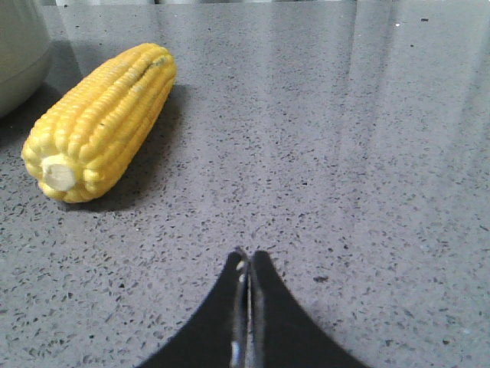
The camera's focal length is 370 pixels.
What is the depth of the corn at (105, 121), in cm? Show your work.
Real size ~ 4.8 cm
Opposite edges: (72, 88), (136, 152)
Apparent size = sqrt((136 - 72)**2 + (152 - 88)**2) = 91 px
Depth = focal length * real size / apparent size = 370 * 4.8 / 91 = 19.5 cm
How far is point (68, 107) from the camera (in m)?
0.19
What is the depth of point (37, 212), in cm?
19.7
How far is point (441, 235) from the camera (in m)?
0.18
